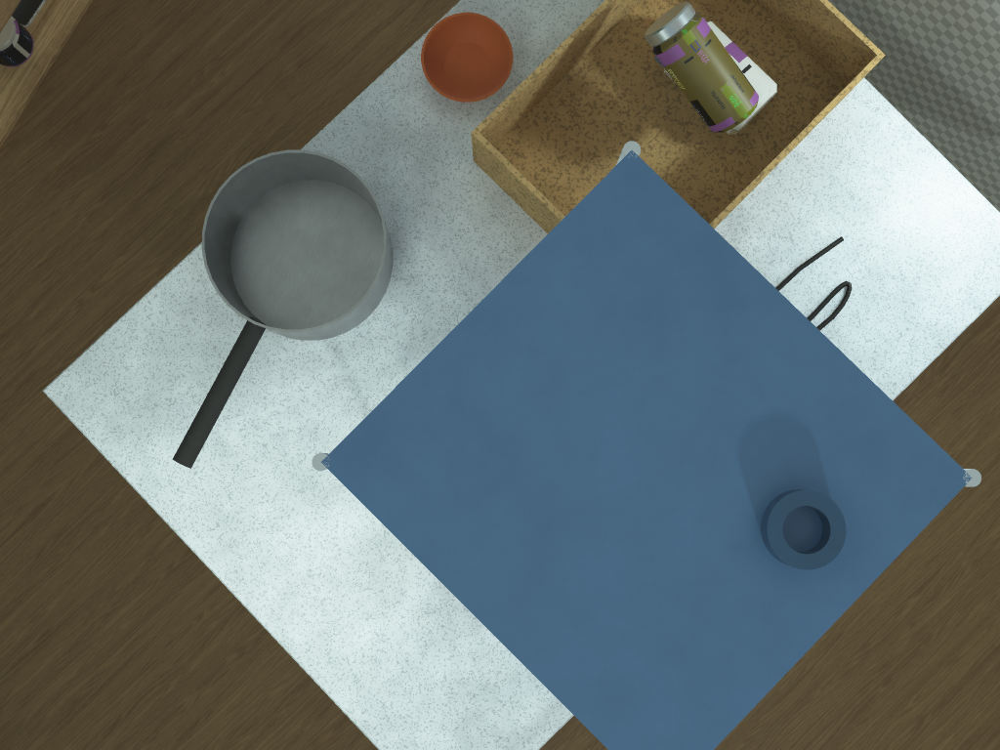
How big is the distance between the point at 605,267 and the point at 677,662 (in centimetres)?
27.4

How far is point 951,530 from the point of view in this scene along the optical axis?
2.275m

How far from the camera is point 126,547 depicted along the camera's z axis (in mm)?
2266

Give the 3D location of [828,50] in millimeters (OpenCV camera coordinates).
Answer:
(380, -375, 1348)

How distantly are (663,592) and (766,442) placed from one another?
12.4cm

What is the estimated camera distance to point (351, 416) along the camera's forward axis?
136.2 cm

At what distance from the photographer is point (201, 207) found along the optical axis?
7.597 feet

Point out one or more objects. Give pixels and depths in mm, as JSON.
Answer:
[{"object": "jar", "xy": [702, 67], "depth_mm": 1238}, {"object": "pot", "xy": [289, 261], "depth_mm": 1371}]

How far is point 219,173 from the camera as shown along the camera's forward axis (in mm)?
2321

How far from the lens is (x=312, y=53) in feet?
7.675

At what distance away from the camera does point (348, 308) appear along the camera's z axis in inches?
53.81

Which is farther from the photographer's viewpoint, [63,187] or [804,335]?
[63,187]

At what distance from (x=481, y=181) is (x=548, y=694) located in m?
0.604

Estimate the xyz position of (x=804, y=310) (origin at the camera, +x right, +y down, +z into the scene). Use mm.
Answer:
(358, -76, 1373)

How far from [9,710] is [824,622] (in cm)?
192.0

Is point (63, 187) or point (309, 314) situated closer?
point (309, 314)

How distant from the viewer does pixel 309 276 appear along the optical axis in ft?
4.492
